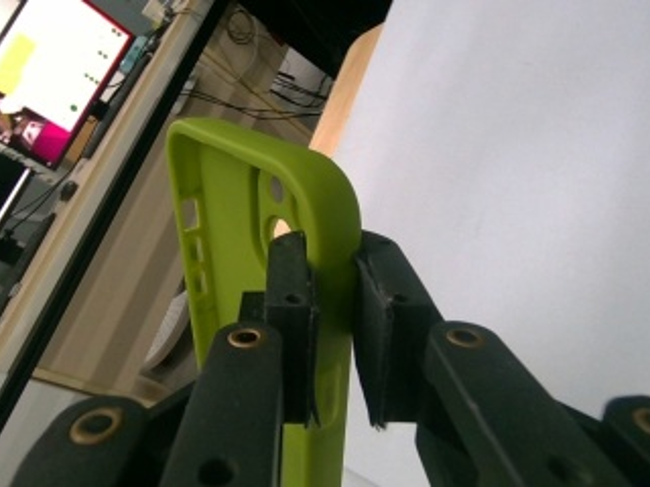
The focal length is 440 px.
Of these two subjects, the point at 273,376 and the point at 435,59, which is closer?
the point at 273,376

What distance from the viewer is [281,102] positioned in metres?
1.767

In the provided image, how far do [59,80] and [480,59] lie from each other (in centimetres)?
163.5

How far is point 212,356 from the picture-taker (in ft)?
0.218

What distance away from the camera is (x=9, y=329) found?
44.46 inches

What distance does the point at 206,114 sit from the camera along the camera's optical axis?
5.050 ft

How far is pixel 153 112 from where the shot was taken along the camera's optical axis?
1096mm

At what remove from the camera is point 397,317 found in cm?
7.7

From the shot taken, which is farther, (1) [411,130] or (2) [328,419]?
(1) [411,130]

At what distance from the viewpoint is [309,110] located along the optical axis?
1886mm

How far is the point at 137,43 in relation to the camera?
5.636 feet

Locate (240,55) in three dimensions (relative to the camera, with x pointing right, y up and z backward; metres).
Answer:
(-0.322, 0.713, -1.637)

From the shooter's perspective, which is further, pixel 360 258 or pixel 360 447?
pixel 360 447

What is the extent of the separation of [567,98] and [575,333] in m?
0.178

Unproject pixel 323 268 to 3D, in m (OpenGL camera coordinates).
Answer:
(-0.001, -0.005, -0.095)

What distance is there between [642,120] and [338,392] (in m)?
0.282

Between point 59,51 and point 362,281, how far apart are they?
6.135 ft

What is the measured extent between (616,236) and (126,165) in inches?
41.21

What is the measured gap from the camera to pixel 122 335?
1.356m

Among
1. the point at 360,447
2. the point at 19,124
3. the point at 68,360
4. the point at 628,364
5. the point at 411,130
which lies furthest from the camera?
the point at 19,124

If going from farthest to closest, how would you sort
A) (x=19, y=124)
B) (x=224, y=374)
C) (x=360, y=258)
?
(x=19, y=124)
(x=360, y=258)
(x=224, y=374)

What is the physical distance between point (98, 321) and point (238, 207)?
1.344 metres

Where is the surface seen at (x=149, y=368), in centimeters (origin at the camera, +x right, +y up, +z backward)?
(-80.5, -57.2, -194.0)
